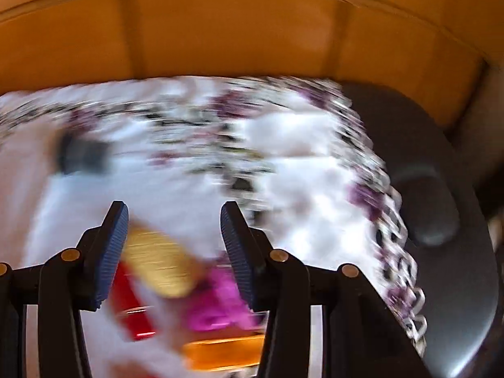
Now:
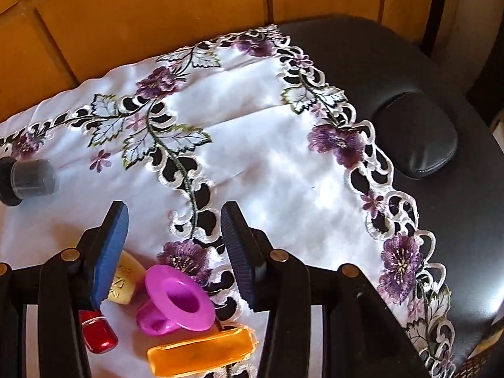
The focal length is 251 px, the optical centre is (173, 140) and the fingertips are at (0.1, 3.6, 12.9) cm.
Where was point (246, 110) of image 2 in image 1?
[304, 152]
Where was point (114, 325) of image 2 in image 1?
[155, 319]
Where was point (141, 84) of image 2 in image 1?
[212, 99]
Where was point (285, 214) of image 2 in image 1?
[319, 248]
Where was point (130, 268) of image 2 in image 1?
[186, 267]
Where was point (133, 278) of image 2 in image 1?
[190, 276]
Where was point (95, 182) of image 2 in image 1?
[153, 178]
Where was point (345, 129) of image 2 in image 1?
[377, 191]
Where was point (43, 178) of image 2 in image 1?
[99, 159]
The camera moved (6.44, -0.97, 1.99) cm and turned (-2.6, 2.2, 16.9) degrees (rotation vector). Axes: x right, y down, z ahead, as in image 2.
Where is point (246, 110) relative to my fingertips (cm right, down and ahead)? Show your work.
Same point in image 1: (304, 152)
Lens distortion: too large to triangulate
Estimated depth ≈ 26.4 cm
Right of the camera ≈ 7.9 cm
Down from the camera ≈ -3.3 cm
Offset = (right, down, depth) - fingertips = (7.9, -3.3, 26.4) - (0.1, 3.6, 12.9) = (7.8, -6.9, 13.5) cm
Between the fingers? no
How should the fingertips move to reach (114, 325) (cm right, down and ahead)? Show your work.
Same point in image 1: (155, 319)
Lens distortion: too large to triangulate
Estimated depth ≈ 15.8 cm
Right of the camera ≈ -4.8 cm
Down from the camera ≈ 15.0 cm
Offset = (right, down, depth) - fingertips = (-4.8, 15.0, 15.8) - (0.1, 3.6, 12.9) = (-4.9, 11.4, 2.9) cm
Between the fingers? no
